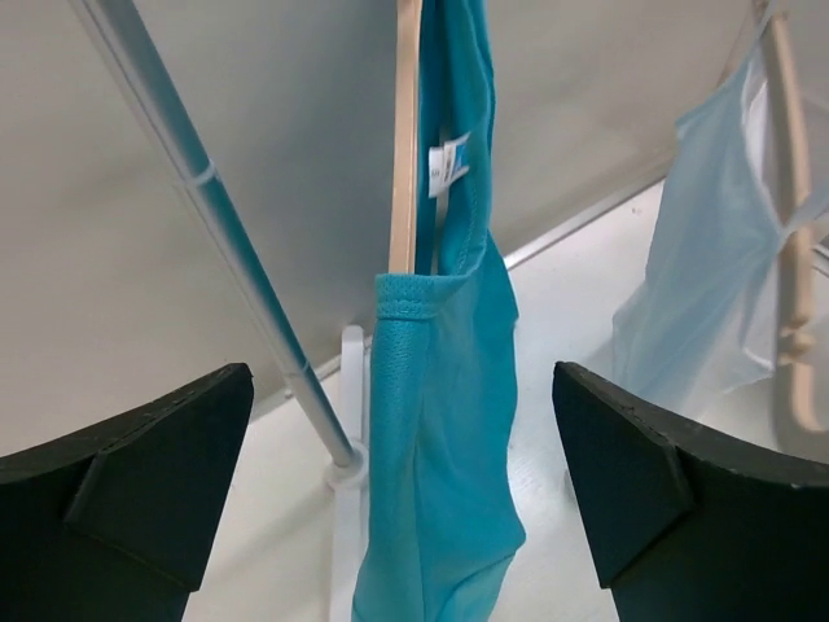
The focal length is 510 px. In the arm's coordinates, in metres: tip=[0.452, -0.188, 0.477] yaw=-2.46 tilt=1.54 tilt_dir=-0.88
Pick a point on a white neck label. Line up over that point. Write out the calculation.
White neck label: pixel (450, 161)
Spot straight below the gripper: (406, 405)
Offset right in the picture ≈ 0.019 m
Offset up in the picture ≈ 0.101 m
Picture right, in the arm's axes = (cos(yaw), sin(yaw)) = (cos(-2.46), sin(-2.46)) = (-0.777, -0.630)
Picture up, in the arm's axes = (-sin(yaw), cos(yaw)) = (0.630, -0.777)
Move = offset right · picture right + offset up · picture up = 0.019 · (-0.777, -0.630) + 0.101 · (0.630, -0.777) = (0.049, -0.090) m
Target = tip + move = (0.452, -0.188) + (0.049, -0.090) = (0.501, -0.278) m
Distance to move = √(0.049² + (-0.090)²) = 0.102 m
Lined up before moving (within 0.02 m)? 0.102 ≥ 0.02, so no
